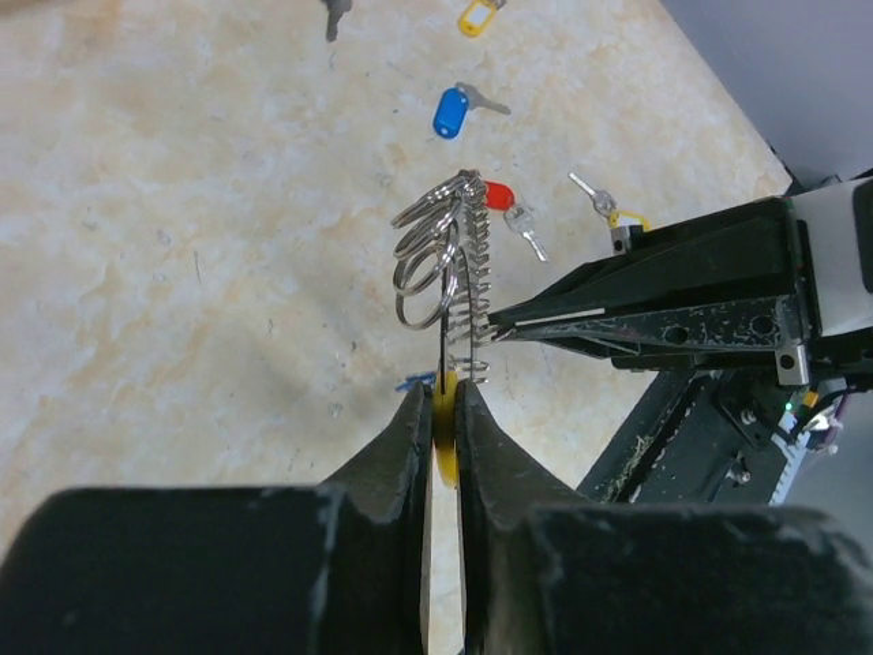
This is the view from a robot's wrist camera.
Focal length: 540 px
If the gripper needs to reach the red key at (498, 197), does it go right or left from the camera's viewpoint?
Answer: Right
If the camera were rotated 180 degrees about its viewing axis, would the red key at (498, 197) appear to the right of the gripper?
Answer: No
